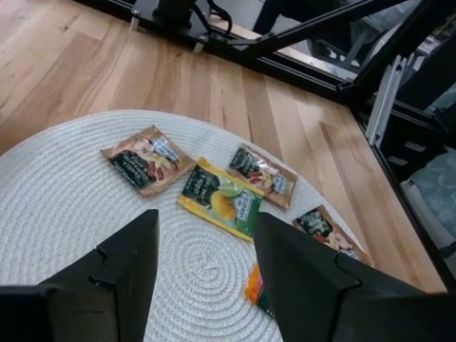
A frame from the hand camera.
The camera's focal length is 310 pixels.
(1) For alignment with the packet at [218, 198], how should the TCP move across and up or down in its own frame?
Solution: 2.0 centimeters right, 6.7 centimeters down
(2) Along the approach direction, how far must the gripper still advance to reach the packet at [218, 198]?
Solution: About 17.2 centimeters
